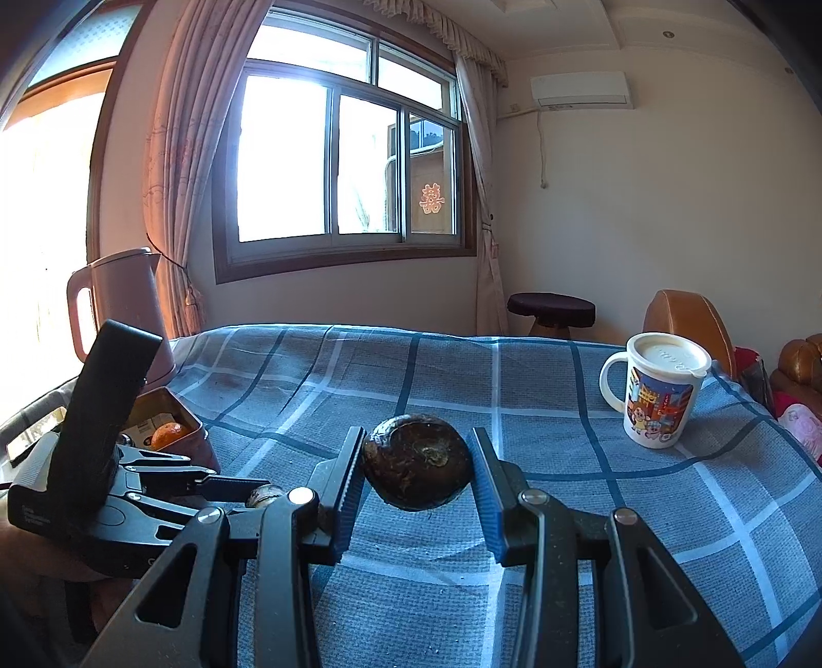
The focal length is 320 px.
Which direction, right or left, gets the cartoon mug over to the dark brown round fruit at <415, 458>? -> Left
If a person carried the dark brown round fruit at <415, 458> to the cartoon mug, would they be moving it farther from the camera or closer to the camera? -> Farther
Is the width of the dark brown round fruit at <415, 458> smaller than 2 inches? Yes or no? -> Yes
